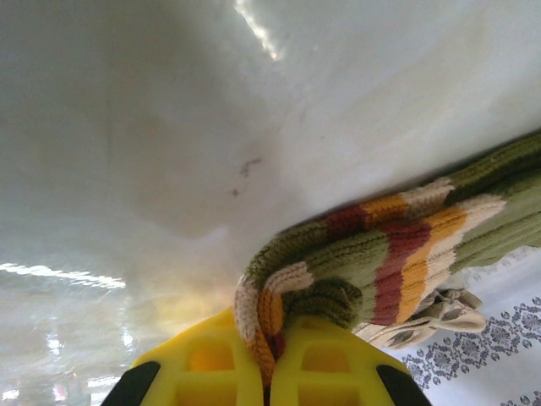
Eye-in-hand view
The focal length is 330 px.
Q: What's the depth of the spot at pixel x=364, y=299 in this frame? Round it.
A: I'd say 10 cm.
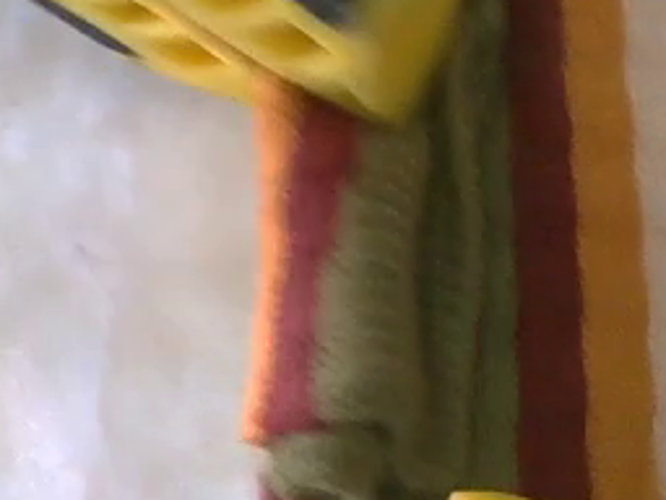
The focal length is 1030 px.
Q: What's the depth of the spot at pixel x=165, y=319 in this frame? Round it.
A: I'd say 18 cm.
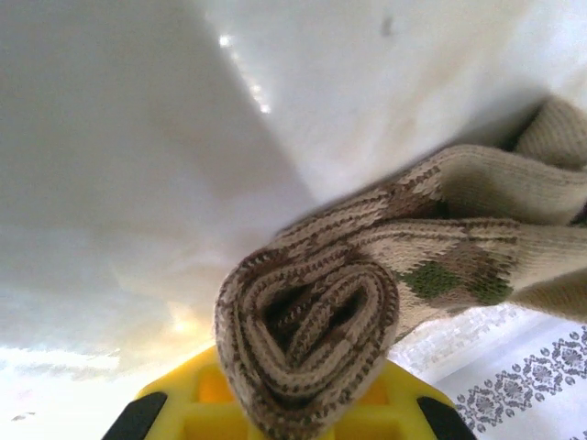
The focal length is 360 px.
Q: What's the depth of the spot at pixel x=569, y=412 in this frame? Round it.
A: I'd say 63 cm.
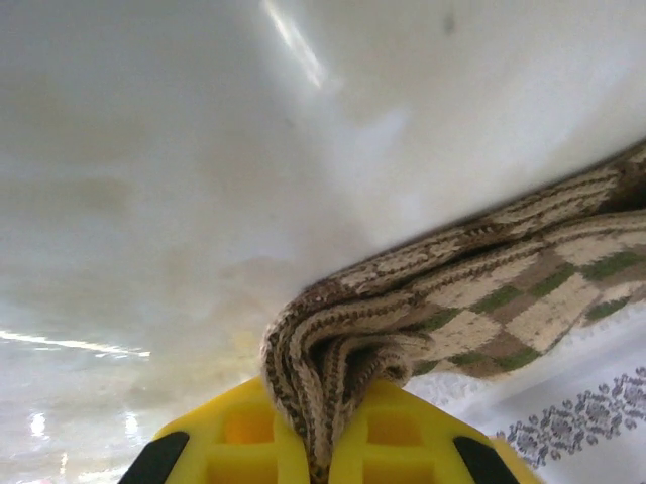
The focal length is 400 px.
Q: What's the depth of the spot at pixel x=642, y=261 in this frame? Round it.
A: I'd say 9 cm.
